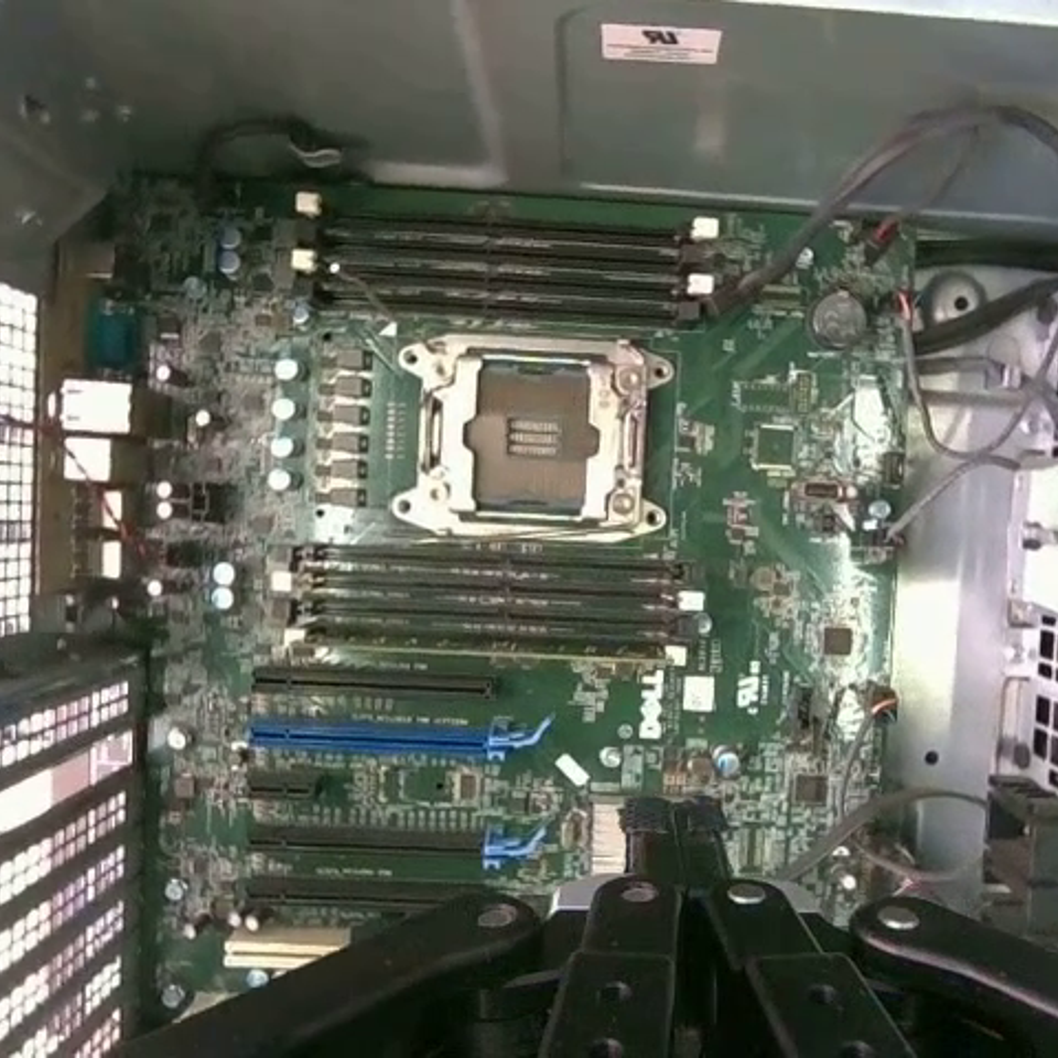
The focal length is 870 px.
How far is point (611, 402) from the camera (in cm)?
32.7
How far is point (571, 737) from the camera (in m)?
0.335
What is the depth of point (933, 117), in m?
0.244
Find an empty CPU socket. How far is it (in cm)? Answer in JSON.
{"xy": [523, 435], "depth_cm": 32.8}
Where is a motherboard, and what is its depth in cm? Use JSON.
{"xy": [774, 439], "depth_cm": 33.4}
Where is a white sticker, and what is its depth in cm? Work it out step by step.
Pixel: (657, 38)
Endpoints: (599, 41), (718, 47)
Size in the image = √((718 - 599)² + (47 - 41)²) = 119 px
Physical size ≈ 3.1 cm
Depth = focal length × physical size / size in the image = 870 × 3.1 / 119 = 22.7 cm
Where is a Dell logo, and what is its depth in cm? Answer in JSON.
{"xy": [649, 708], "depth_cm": 33.6}
